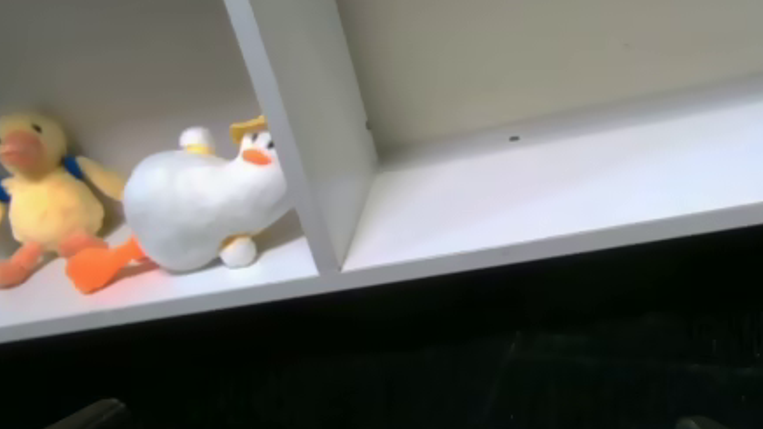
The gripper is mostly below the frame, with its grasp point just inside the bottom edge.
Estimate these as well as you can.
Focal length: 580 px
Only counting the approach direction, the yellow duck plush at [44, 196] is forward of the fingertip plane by 316 mm.
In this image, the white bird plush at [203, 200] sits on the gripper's left.
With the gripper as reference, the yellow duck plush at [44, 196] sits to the left.
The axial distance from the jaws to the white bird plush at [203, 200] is 235 mm.
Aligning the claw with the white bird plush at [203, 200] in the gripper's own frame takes 126 mm left and 67 mm down.
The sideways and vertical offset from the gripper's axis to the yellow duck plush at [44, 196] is 281 mm left and 102 mm down.
